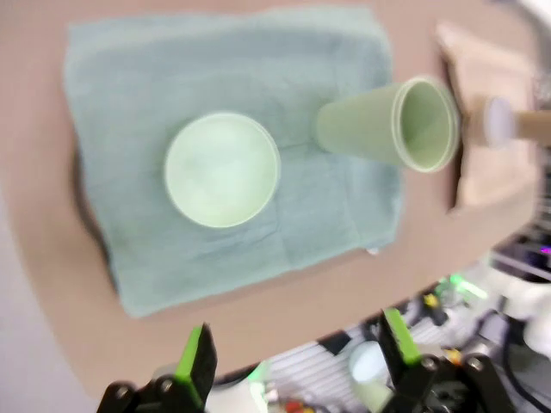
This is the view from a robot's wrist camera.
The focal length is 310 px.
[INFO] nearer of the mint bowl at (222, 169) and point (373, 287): mint bowl at (222, 169)
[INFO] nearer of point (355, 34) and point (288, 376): point (355, 34)
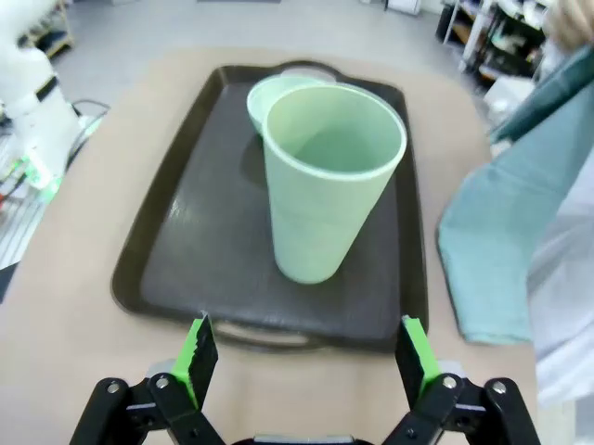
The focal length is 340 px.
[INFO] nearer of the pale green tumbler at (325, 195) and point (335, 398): pale green tumbler at (325, 195)
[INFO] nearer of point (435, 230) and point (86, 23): point (435, 230)
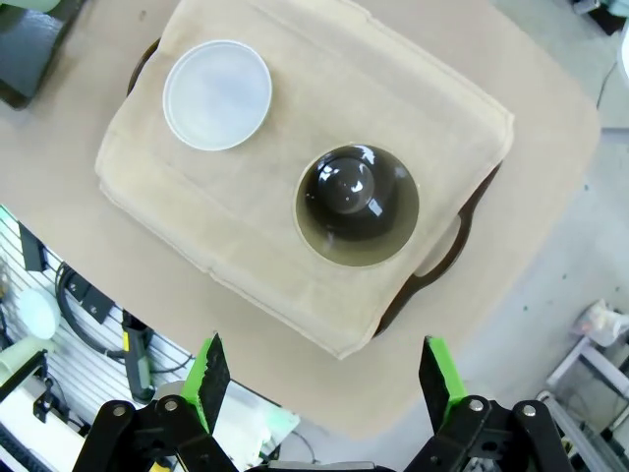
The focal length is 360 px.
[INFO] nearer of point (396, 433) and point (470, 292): point (470, 292)
